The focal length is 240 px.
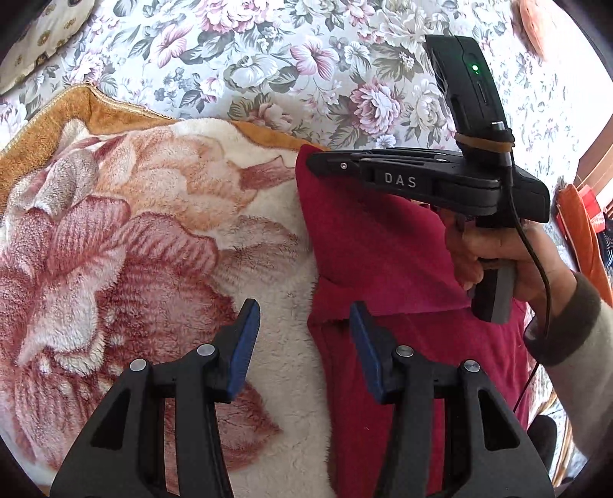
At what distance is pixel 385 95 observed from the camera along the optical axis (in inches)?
10.56

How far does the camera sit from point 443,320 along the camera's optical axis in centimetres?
18.7

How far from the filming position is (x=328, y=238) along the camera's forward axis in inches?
7.06

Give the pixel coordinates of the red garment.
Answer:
(387, 249)

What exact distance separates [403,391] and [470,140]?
0.396ft

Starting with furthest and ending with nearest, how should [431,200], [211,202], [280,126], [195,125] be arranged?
[280,126] → [195,125] → [211,202] → [431,200]

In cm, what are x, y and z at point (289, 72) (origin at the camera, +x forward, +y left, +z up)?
(24.2, 1.9, 23.2)

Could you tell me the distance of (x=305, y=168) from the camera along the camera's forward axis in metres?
0.197

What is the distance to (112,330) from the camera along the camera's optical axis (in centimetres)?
10.1

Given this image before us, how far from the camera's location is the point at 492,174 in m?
0.086

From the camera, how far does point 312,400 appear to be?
130mm

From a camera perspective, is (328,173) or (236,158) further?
(236,158)

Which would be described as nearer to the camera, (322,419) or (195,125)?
(322,419)

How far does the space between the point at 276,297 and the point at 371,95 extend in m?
0.294

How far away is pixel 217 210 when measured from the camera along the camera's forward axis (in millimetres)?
187

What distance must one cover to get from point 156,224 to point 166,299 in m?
0.059

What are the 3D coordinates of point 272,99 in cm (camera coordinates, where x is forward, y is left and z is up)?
(26.4, 4.1, 20.1)

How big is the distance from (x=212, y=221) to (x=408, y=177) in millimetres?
144
